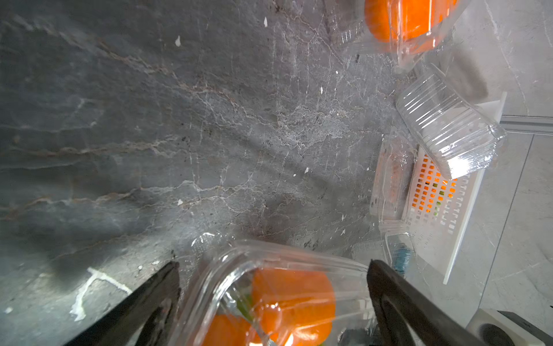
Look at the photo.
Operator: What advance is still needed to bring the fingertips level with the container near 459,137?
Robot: The container near 459,137: 154 mm.
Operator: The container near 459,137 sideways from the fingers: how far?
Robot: About 217 mm to the right.
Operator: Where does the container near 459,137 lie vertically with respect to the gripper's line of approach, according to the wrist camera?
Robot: Looks like 13 mm up.
